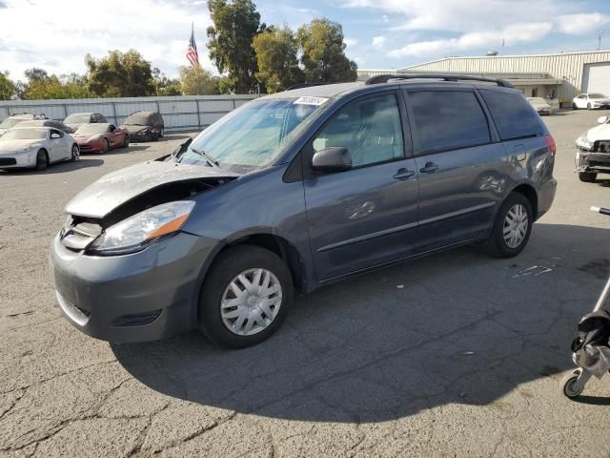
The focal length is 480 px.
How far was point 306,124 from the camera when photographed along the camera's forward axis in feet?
12.4

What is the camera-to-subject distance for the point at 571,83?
58438mm

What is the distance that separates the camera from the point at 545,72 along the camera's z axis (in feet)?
199

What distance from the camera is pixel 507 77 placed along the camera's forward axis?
174ft

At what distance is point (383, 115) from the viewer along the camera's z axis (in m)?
4.14

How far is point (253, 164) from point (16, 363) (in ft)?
7.10

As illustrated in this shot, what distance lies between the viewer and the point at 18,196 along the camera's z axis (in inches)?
403

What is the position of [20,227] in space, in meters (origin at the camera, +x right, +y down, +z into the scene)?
(-4.29, -0.02, 7.28)

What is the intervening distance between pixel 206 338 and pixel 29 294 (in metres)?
2.13

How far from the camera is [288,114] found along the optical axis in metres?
4.06

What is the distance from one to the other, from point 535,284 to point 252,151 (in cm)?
291

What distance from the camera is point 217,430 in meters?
2.62

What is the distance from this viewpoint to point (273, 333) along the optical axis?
3.60 metres

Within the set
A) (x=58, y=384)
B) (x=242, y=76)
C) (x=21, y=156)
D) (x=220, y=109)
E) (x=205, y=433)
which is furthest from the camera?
(x=242, y=76)

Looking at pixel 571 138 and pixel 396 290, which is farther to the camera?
pixel 571 138

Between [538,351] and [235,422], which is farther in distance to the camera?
[538,351]

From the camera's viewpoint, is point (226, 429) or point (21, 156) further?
point (21, 156)

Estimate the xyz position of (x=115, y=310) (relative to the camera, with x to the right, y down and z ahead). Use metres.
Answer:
(-1.17, 0.50, 2.99)

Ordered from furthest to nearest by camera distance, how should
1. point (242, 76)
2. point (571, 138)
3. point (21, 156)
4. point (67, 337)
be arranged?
point (242, 76)
point (571, 138)
point (21, 156)
point (67, 337)

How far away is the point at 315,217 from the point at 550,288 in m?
2.41

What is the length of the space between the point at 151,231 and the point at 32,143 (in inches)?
554

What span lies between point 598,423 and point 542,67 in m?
68.2

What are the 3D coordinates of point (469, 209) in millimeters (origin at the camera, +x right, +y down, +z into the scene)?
(1601, -190, 4699)
